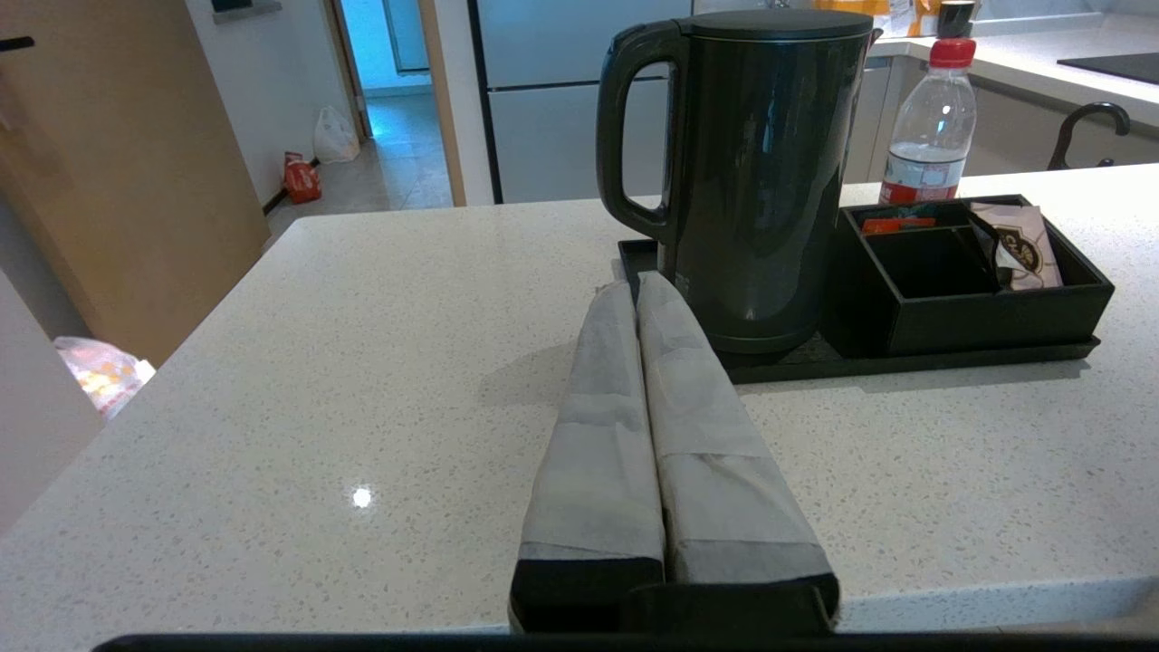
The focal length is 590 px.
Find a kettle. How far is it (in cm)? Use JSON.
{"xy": [766, 64], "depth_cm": 37.6}
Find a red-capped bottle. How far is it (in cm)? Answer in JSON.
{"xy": [939, 110], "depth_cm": 50.1}
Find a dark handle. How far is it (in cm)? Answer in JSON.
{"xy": [649, 43], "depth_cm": 39.9}
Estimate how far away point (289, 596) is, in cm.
32.8
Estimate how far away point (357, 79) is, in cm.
429.8
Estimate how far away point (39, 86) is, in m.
1.607
